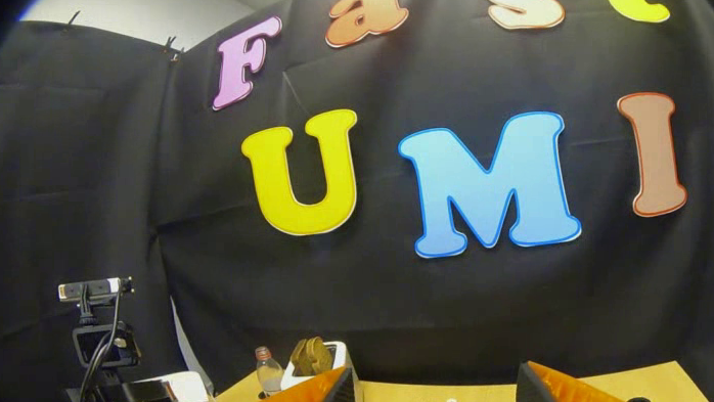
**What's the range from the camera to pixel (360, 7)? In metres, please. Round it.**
0.81 metres

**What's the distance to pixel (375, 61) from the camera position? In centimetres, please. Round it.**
77 centimetres

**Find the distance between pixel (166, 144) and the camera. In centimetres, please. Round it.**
95 centimetres

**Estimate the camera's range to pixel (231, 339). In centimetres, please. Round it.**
90 centimetres

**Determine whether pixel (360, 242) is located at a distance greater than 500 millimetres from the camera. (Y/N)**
Y

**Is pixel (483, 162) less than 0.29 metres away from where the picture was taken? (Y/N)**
N

